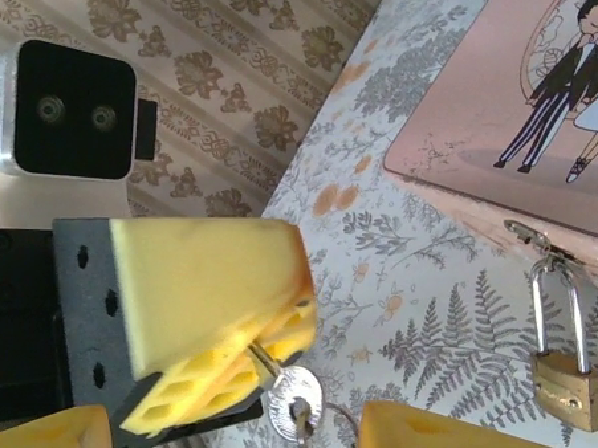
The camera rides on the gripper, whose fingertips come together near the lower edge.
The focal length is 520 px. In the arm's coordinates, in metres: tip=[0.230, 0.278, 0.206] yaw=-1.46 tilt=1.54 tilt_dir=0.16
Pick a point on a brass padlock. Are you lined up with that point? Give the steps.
Brass padlock: pixel (568, 386)
Spot straight below the gripper: below the picture
Offset right in the picture ≈ 0.014 m
Offset up in the picture ≈ 0.094 m
Picture right, in the arm's axes = (cos(yaw), sin(yaw)) = (cos(-1.46), sin(-1.46)) = (0.111, -0.994)
Picture up, in the arm's axes = (-sin(yaw), cos(yaw)) = (0.994, 0.111)
Move = offset right * picture right + offset up * picture up = 0.014 * (0.111, -0.994) + 0.094 * (0.994, 0.111) = (0.095, -0.003) m
Target = tip + move = (0.230, 0.278) + (0.095, -0.003) = (0.325, 0.275) m
Length of the move = sqrt(0.095^2 + (-0.003)^2) = 0.095 m
Lined up (within 0.02 m)? 0.095 >= 0.02, so no
